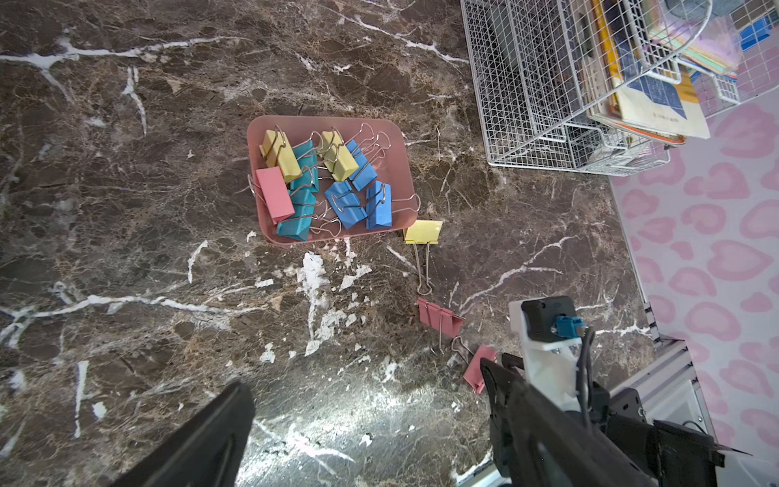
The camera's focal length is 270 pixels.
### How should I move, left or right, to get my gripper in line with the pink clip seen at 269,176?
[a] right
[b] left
b

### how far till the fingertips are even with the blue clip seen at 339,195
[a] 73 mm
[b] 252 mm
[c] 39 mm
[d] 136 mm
b

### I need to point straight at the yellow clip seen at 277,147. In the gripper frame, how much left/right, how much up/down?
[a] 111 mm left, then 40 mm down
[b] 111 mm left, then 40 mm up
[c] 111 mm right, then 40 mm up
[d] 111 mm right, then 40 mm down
b

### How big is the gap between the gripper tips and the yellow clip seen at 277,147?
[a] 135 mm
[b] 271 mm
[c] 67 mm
b

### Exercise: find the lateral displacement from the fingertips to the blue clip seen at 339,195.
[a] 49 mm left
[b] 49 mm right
a

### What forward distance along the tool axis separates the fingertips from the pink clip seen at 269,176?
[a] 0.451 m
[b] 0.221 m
b

